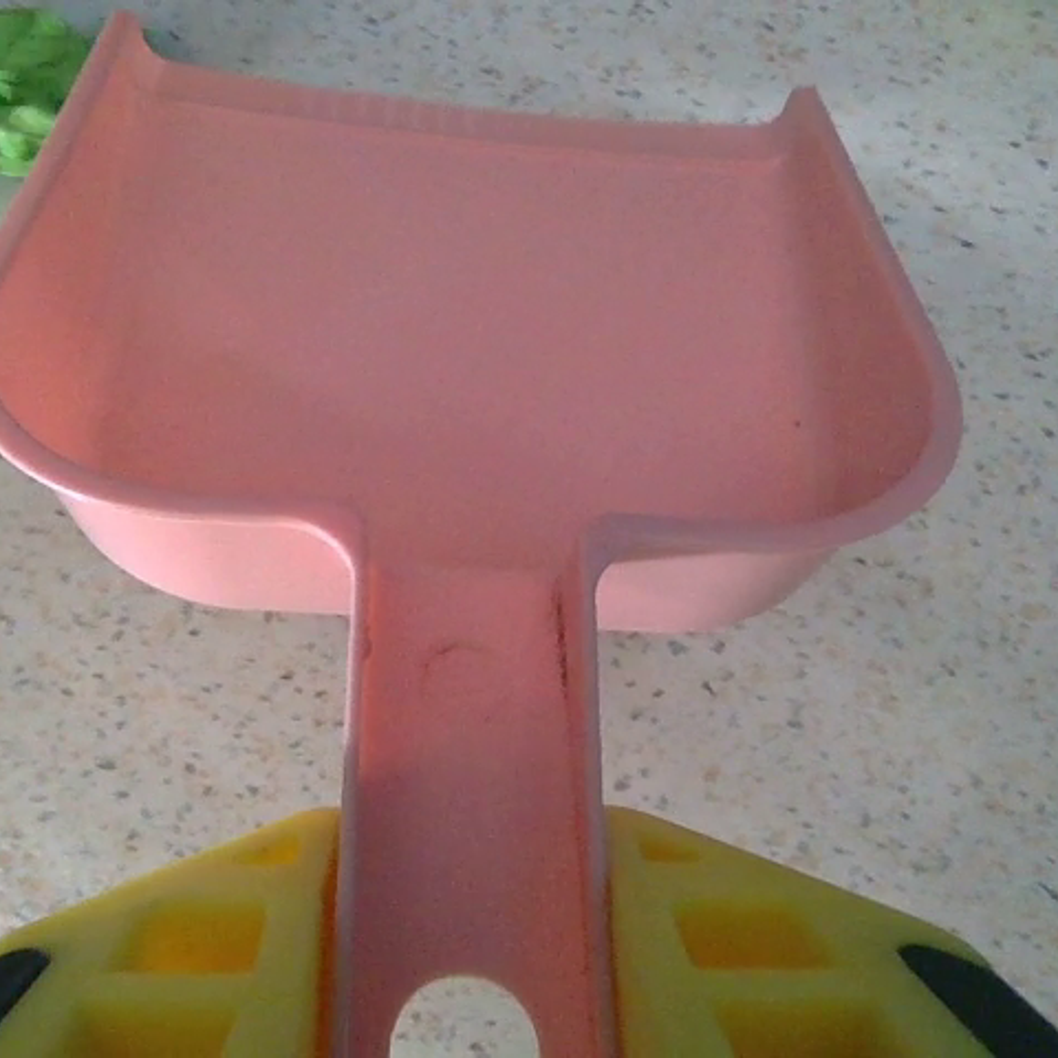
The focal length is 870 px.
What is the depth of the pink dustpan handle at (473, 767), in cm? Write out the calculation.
True span ≈ 3.9 cm
Edge pixels: (473, 571), (473, 975)
Span in the image = 975 - 571 = 404 px
Distance = focal length × true span / span in the image = 870 × 3.9 / 404 = 8.4 cm
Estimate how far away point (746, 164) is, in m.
0.167
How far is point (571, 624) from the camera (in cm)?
9.1
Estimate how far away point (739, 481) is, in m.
0.142
